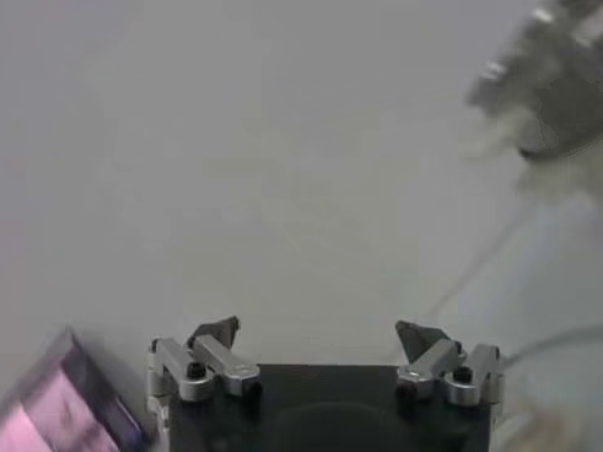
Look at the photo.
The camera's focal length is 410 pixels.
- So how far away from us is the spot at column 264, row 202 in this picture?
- It's about 0.690 m away.
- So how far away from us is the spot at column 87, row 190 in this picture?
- It's about 0.725 m away.
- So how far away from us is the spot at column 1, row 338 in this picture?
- It's about 0.759 m away.
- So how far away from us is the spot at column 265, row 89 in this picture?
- It's about 0.683 m away.
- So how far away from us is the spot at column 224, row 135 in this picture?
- It's about 0.693 m away.
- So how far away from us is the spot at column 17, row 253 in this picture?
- It's about 0.747 m away.
